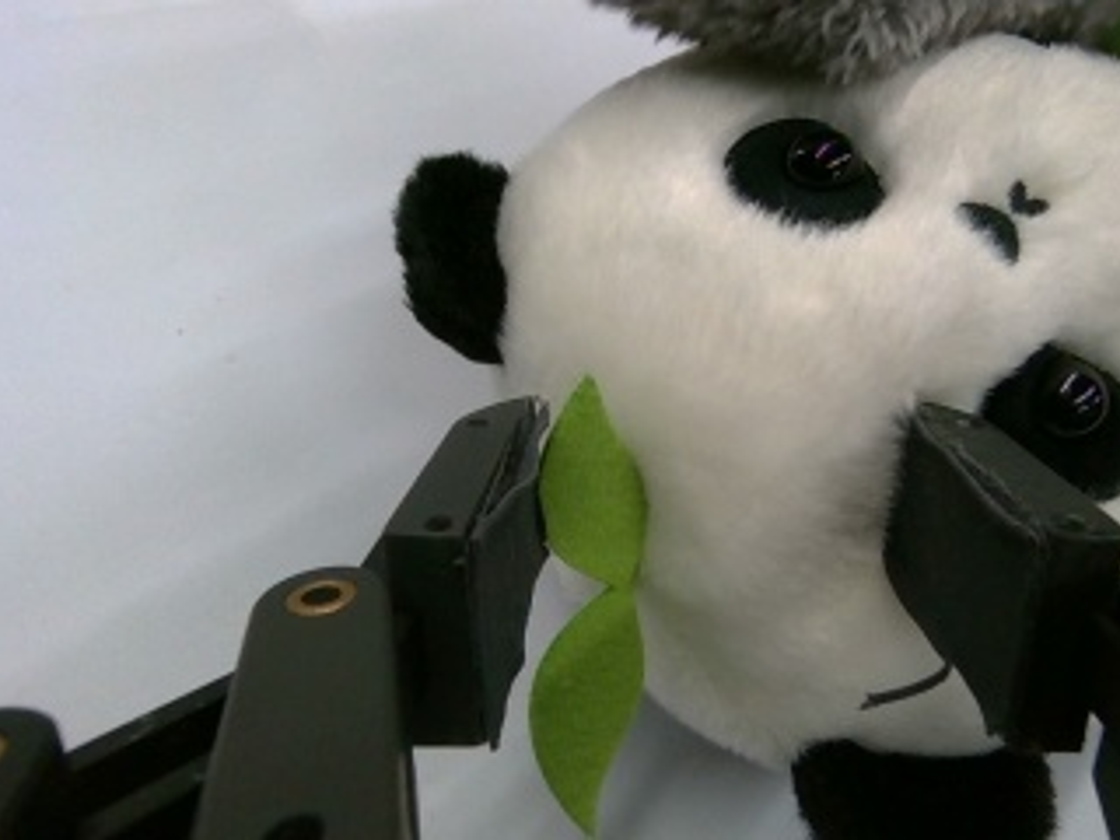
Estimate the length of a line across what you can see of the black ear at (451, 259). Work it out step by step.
True span: about 1.5 cm
Opposite edges: (404, 259), (498, 259)
Apparent span = 498 - 404 = 94 px
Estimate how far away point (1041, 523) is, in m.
0.07
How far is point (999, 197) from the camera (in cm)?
10.9
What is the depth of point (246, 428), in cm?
17.6
